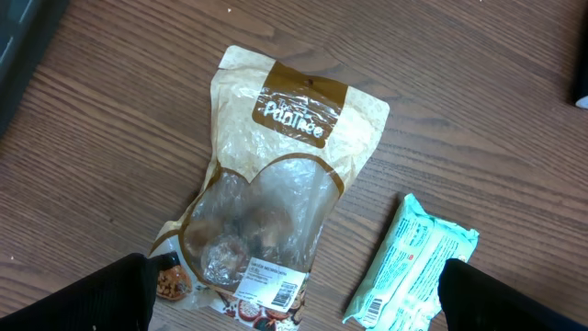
Input: what depth is the spot at 175,117 at
Output: ~10.4 inches
Input: Could you work out the distance between the spot at 199,290 and the spot at 47,203?
Output: ~6.2 inches
Input: Find the depth of the spot at 385,178.
Output: ~11.0 inches
Input: Checking: how far is the spot at 47,203 from my camera right now?
Output: ~10.1 inches
Input: Measure the straight-line distance from the spot at 385,178 to the spot at 28,287.
Output: ~13.0 inches
Input: whats closer to the camera the spot at 199,290 or the spot at 454,126
Output: the spot at 199,290
